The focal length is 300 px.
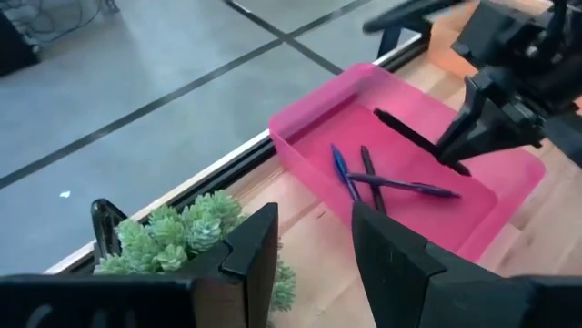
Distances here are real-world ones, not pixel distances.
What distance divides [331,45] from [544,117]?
2081 millimetres

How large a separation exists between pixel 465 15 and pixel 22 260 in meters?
1.740

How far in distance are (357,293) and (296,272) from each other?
0.216ft

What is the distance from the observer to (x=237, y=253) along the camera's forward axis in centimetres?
6.7

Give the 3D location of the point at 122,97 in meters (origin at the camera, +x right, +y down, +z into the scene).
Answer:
(-1.055, -0.425, 1.807)

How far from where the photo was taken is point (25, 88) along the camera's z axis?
6.191 ft

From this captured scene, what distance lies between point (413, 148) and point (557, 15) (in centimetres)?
22.6

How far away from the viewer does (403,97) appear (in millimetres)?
402

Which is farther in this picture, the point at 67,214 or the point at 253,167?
the point at 67,214

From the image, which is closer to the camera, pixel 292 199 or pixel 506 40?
pixel 506 40

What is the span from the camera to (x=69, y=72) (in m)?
1.981

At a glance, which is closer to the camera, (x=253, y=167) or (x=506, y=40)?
(x=506, y=40)

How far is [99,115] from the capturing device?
1.722 m

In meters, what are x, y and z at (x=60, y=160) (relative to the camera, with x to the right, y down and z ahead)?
(-1.216, -0.031, 1.523)

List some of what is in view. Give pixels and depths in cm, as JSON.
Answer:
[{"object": "small potted plant", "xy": [183, 238], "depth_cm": 20.5}, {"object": "pink bin", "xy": [309, 109], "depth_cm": 41.0}]

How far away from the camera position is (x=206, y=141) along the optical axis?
1.598 meters

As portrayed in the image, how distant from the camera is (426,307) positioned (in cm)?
6.0

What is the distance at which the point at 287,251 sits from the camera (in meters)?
0.328
